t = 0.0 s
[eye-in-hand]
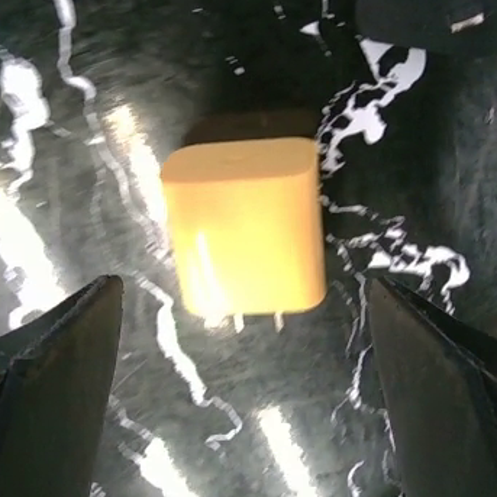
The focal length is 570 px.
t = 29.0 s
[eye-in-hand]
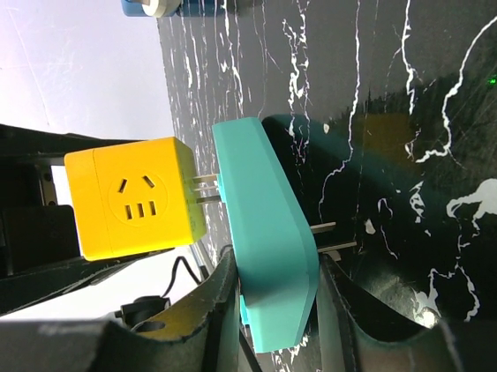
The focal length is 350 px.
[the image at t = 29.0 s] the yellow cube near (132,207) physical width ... 6.3 centimeters.
